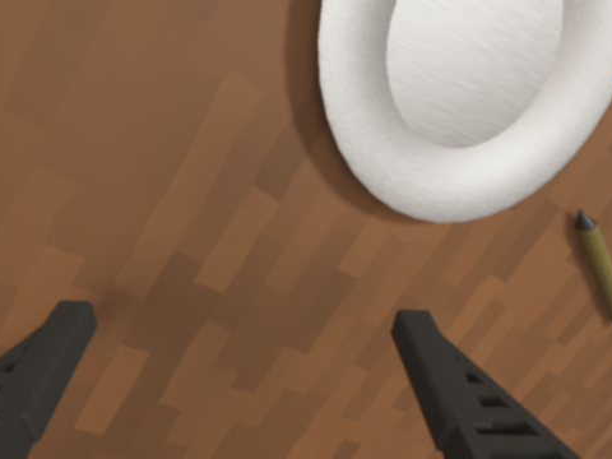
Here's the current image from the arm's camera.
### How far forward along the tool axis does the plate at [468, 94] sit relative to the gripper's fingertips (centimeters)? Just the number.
14.1

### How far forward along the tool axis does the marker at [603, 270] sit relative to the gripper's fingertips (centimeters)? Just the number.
14.9

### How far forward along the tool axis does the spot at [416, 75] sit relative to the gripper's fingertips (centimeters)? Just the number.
13.3

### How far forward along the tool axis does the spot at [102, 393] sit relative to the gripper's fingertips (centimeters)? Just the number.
6.0

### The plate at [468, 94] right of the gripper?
Yes.

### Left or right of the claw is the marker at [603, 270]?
right

